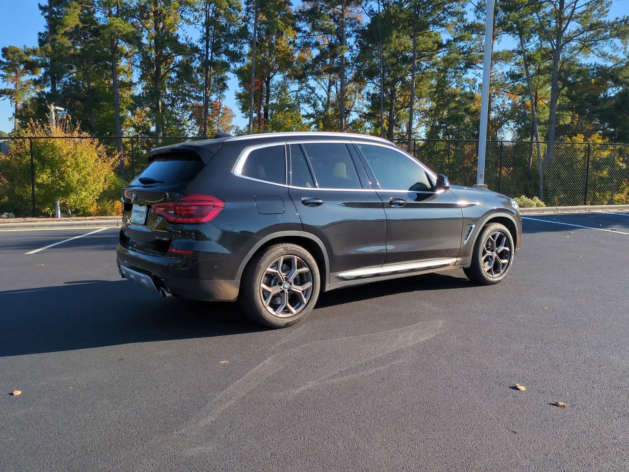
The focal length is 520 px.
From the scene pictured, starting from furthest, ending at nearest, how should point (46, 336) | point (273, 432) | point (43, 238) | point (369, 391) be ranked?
point (43, 238) > point (46, 336) > point (369, 391) > point (273, 432)

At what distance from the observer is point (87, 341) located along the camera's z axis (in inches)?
184

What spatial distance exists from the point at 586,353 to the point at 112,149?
115ft

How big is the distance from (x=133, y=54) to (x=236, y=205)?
4103 cm

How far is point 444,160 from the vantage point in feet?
86.2

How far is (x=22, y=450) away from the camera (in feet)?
9.41

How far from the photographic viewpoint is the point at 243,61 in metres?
38.2

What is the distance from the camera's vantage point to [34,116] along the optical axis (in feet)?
141

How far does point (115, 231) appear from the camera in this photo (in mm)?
13031

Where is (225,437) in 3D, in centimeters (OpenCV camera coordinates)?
(-51, 115, 300)

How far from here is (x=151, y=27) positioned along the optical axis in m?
40.1

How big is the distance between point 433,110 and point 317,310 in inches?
1612

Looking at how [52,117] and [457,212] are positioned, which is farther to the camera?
[52,117]

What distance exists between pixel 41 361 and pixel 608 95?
148 ft

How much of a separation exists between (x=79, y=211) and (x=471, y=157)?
18.8m

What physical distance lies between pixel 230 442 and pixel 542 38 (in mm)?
35724

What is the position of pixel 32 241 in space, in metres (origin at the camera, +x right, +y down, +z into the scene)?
(-6.06, 0.11, 11.25)

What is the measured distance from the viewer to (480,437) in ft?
9.81

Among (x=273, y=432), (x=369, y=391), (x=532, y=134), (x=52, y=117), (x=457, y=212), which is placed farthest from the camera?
(x=532, y=134)

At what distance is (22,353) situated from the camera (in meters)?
4.38

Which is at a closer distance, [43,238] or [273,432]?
[273,432]

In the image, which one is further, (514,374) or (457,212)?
(457,212)

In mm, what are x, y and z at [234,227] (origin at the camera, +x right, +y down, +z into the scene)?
(-702, -70, 4566)
